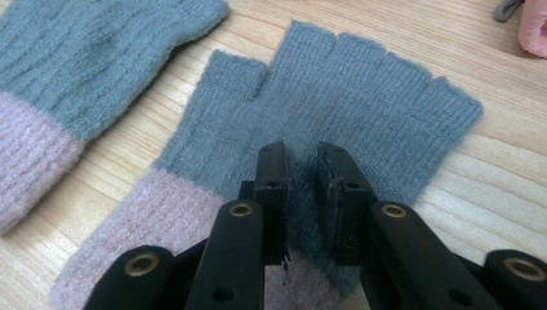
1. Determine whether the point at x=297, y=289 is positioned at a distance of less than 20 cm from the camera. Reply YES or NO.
YES.
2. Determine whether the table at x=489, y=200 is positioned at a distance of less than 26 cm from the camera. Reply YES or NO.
YES.
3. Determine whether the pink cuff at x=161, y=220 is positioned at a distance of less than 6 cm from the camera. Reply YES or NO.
NO.
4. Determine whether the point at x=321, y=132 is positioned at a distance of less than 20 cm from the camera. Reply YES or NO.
YES.
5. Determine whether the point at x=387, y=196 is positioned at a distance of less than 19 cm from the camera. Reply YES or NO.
YES.
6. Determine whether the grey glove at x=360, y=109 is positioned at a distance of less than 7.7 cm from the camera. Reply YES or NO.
NO.
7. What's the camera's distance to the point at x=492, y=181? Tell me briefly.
Close to 11.2 cm.
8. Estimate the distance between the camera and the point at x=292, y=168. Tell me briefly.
Roughly 9.7 cm.
